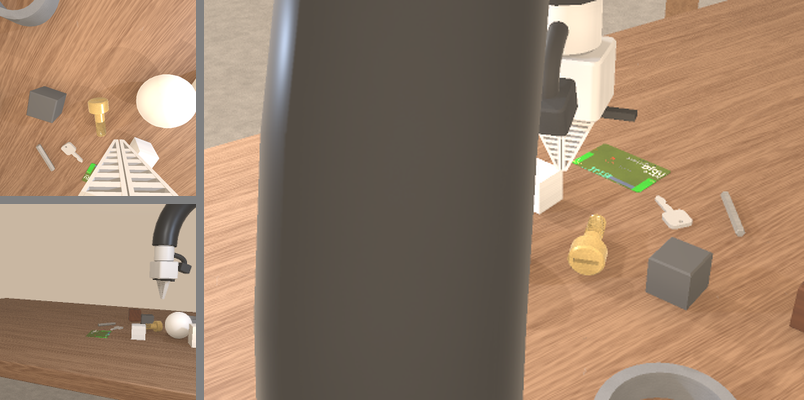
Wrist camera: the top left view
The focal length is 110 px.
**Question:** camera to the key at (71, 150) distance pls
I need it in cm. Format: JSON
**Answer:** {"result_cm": 20.3}

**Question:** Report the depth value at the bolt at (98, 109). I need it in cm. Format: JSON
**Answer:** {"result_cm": 14.5}

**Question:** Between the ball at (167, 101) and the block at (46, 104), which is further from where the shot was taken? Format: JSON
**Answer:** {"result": "block"}

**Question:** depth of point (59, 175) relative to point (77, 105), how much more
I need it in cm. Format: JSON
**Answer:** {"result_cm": 5.2}

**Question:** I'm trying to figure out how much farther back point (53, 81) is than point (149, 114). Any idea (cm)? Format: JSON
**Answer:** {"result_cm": 5.5}

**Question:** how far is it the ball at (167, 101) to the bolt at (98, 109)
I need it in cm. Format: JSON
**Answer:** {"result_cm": 8.1}

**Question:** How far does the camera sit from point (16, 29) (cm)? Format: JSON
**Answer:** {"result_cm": 15.3}

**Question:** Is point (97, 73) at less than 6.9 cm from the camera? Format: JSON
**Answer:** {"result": false}

